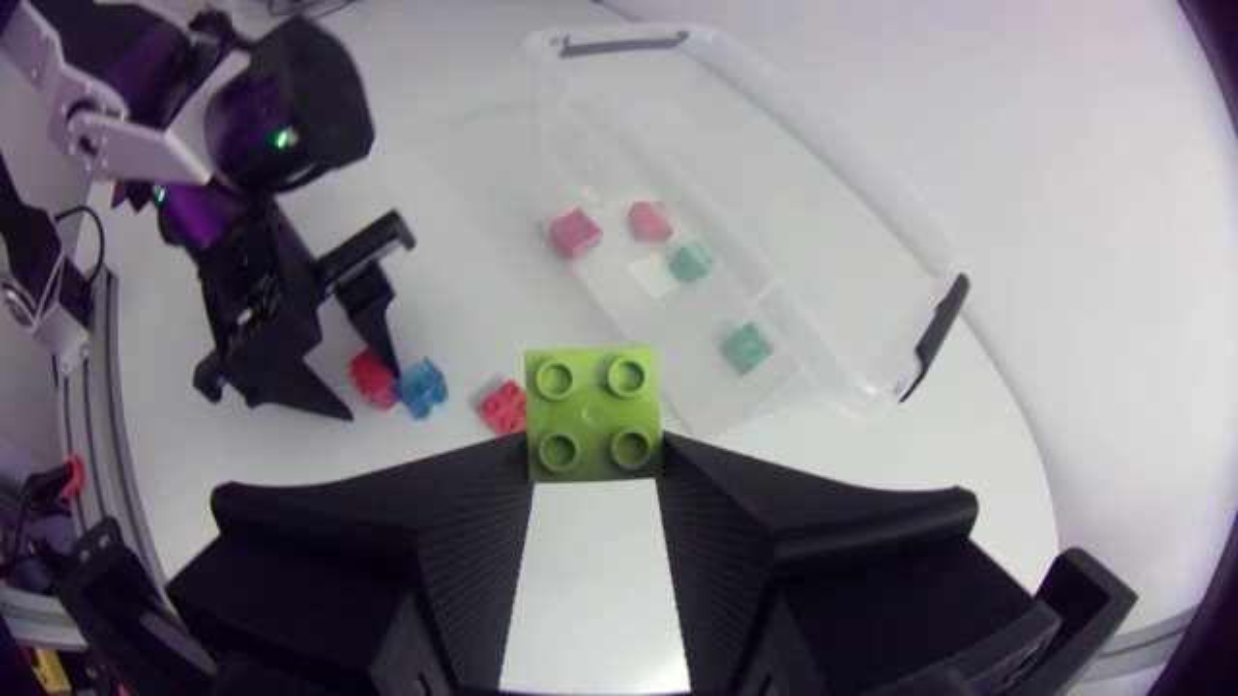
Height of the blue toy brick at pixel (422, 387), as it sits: 3 cm
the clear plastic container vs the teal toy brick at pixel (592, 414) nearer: The teal toy brick
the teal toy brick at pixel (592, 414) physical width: 3 cm
